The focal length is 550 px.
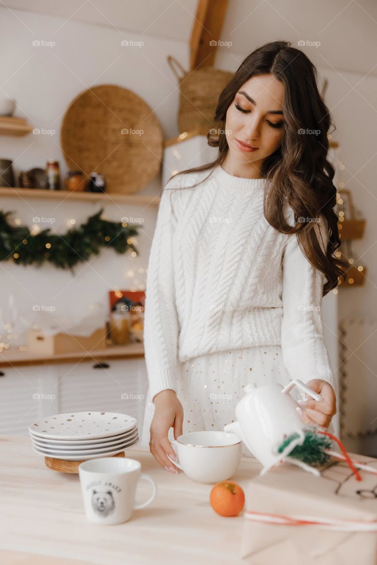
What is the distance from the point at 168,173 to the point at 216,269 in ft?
6.83

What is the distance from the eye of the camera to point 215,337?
1.35 metres

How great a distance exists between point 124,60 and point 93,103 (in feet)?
1.20

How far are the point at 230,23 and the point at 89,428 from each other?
9.89 ft

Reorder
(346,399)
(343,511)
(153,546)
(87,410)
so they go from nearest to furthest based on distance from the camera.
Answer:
(343,511) → (153,546) → (87,410) → (346,399)

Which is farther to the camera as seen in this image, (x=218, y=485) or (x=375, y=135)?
(x=375, y=135)

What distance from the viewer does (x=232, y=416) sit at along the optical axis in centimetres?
138

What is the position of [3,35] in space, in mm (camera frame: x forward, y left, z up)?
(3010, 1013, 1356)

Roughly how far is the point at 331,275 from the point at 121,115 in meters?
2.24

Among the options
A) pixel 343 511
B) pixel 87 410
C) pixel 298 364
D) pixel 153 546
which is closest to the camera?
pixel 343 511

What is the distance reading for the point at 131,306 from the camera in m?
3.26

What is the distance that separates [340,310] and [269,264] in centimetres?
241

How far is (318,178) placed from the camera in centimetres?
141

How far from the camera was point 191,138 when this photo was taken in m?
3.10

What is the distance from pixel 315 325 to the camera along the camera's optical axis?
52.4 inches

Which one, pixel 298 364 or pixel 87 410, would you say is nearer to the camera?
pixel 298 364

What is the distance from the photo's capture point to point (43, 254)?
3.06m

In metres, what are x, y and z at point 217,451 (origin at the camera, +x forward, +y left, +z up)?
(0.89, -0.05, -0.27)

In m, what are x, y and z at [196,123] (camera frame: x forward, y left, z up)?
(3.09, -0.04, 0.90)

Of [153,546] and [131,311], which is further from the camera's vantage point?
[131,311]

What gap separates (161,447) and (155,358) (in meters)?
0.28

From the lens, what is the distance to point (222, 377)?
138 centimetres

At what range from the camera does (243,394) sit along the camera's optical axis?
1409mm
